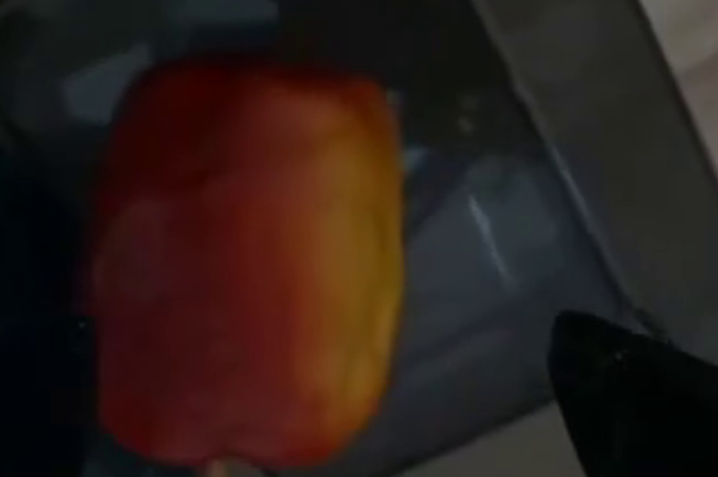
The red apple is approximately 6.4 cm in width.
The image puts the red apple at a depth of 14.0 cm.
